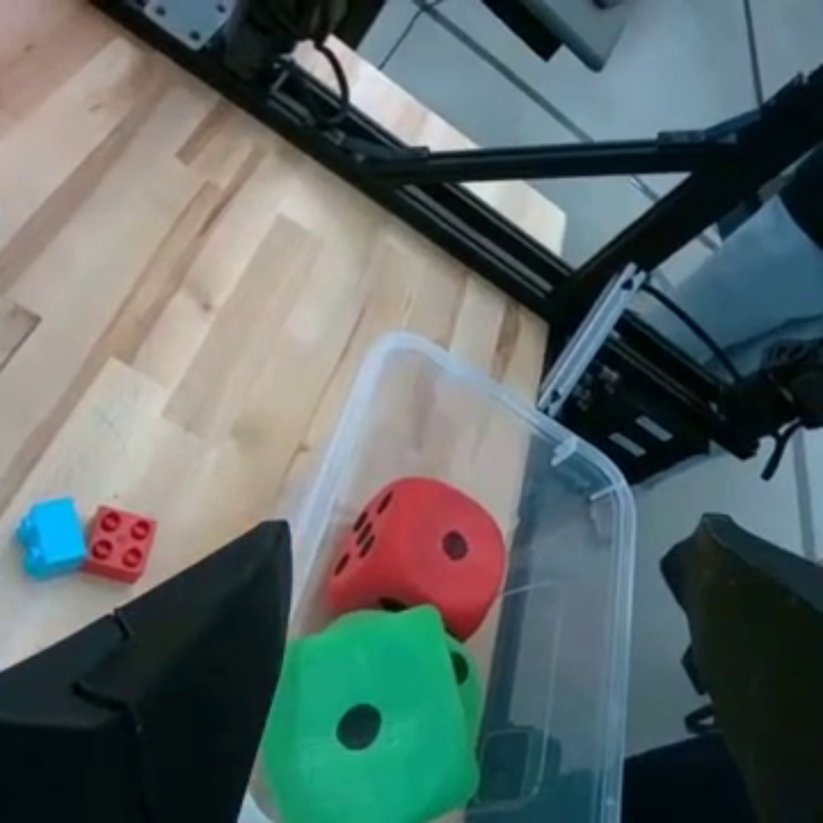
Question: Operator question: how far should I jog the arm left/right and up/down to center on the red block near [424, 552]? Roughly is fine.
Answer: left by 1 cm, then down by 16 cm

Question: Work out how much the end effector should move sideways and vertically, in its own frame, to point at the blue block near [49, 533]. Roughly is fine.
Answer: left by 19 cm, then down by 12 cm

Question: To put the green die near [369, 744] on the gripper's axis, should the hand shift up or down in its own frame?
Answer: down

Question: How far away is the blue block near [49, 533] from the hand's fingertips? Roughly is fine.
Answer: 32 cm

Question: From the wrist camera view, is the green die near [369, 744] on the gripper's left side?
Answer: yes

